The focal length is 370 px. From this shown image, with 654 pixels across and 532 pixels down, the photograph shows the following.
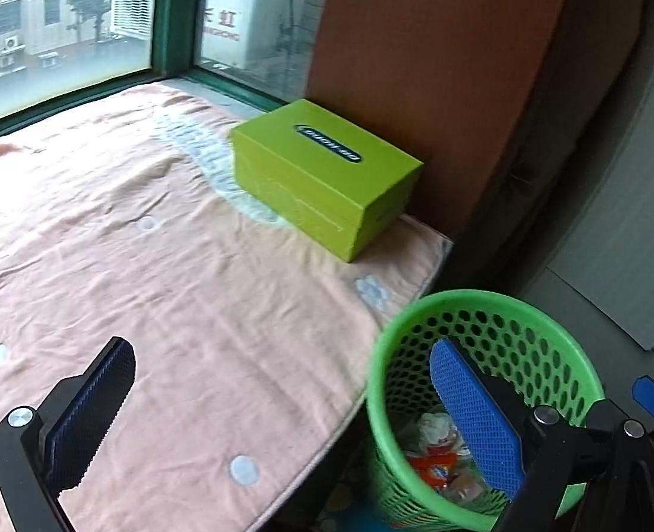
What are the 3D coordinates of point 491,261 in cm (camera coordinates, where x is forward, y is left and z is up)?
(84.7, -40.9, 0.5)

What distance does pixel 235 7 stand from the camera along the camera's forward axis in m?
0.835

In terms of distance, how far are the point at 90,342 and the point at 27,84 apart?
595 mm

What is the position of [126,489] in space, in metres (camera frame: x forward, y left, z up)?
(0.208, 0.142, -0.173)

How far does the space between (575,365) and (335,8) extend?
1.766 feet

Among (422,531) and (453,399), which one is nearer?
(453,399)

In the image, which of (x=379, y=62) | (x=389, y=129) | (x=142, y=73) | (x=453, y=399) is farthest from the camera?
(x=142, y=73)

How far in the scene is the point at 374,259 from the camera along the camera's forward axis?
1.467ft

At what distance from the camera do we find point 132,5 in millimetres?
569

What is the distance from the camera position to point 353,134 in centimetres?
45.8

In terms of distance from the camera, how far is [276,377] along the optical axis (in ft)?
1.023

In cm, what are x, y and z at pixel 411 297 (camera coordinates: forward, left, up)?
(41.7, -9.8, -3.7)

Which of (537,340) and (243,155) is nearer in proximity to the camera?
(537,340)

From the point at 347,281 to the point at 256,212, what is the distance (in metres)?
0.152

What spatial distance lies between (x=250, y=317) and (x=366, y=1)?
0.412 metres

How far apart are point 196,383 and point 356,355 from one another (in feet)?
0.492

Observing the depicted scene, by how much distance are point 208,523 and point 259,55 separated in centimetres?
110.7

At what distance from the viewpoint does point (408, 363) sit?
423 millimetres

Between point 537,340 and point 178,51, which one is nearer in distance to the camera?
point 537,340

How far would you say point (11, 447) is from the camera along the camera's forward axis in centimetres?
4.7

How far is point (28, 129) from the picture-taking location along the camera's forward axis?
47.5cm

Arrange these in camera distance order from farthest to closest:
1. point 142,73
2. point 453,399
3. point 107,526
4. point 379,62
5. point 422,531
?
point 142,73 > point 379,62 > point 422,531 > point 107,526 > point 453,399

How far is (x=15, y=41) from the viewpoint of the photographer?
0.394 m
